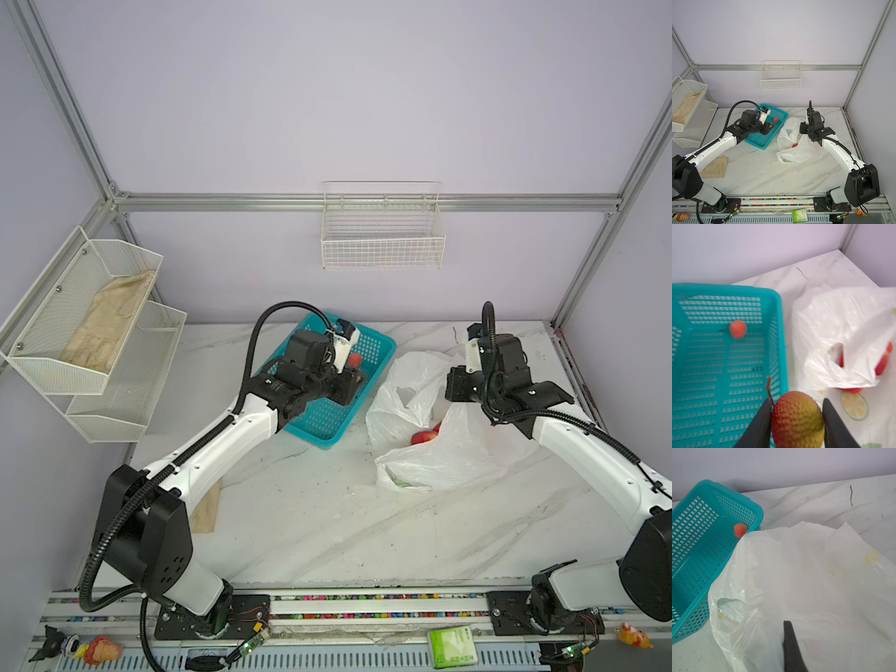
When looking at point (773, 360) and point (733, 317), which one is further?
point (733, 317)

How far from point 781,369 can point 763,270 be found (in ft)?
1.275

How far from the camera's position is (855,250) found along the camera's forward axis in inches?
22.89

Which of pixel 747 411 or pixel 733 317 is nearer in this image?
pixel 747 411

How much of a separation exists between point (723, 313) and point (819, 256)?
1.553 feet

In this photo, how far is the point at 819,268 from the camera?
1.670 ft

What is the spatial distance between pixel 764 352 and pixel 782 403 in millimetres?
253

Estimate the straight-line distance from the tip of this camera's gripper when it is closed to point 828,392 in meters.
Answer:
0.244

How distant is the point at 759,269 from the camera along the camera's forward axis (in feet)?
1.525

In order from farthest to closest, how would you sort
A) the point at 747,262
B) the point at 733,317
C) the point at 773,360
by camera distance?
1. the point at 747,262
2. the point at 733,317
3. the point at 773,360

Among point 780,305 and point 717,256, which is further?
point 717,256

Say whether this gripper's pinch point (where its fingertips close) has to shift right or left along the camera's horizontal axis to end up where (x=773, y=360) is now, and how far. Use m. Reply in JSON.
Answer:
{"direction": "left", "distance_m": 0.030}

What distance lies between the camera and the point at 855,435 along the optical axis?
0.267 meters

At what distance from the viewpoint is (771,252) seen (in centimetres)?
44.1

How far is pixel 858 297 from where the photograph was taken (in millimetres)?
185

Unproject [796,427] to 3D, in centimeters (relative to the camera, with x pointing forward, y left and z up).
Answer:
(7.5, -0.8, -5.0)

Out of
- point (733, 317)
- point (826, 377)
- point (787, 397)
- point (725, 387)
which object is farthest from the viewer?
point (733, 317)

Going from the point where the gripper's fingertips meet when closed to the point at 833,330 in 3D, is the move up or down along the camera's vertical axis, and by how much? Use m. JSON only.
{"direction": "up", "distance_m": 0.058}

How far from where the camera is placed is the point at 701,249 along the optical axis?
0.336 meters

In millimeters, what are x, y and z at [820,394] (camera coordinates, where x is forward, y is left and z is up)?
(298, -89, -131)

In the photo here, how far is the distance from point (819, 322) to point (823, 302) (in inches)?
1.30

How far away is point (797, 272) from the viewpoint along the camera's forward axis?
483mm

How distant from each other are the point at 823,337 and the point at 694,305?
286 millimetres

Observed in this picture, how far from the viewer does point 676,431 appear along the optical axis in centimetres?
25.8

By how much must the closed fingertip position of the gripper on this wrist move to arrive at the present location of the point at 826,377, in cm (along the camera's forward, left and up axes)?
(9.9, -5.8, -1.2)

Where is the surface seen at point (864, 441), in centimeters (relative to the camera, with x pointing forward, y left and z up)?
(26.4, -18.1, -21.9)

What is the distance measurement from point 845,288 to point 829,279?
1.108ft
